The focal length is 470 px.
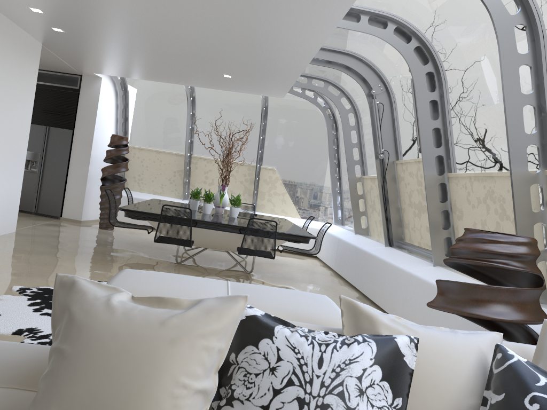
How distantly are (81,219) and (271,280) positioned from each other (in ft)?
15.5

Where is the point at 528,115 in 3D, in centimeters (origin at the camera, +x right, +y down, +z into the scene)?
(201, -71, 374)

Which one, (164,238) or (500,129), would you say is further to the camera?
(164,238)

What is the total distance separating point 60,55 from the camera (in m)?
7.85

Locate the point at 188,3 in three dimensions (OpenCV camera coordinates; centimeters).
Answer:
(-81, -193, 453)

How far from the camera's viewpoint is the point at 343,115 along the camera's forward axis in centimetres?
806

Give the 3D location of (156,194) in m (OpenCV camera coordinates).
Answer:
(-2.63, -0.24, 10.69)

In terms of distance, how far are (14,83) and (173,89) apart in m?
3.76

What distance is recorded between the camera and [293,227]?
6986mm

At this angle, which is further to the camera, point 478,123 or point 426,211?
point 426,211

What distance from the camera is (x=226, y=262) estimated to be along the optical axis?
7.52 meters

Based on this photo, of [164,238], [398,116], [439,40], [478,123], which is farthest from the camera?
[398,116]

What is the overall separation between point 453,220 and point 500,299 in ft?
8.34

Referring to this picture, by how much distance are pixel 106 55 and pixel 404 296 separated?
18.5 ft

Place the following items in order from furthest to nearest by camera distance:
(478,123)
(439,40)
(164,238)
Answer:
(164,238), (439,40), (478,123)

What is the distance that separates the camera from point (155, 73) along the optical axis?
8.09 metres

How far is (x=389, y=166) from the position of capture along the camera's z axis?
6.52 m

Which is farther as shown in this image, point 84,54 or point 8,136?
point 84,54

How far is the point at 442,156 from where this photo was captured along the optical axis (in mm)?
5083

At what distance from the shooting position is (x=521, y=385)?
4.20 ft

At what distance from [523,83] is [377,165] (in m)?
2.93

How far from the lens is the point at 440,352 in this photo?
1.45 meters

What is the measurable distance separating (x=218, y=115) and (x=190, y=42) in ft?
13.5
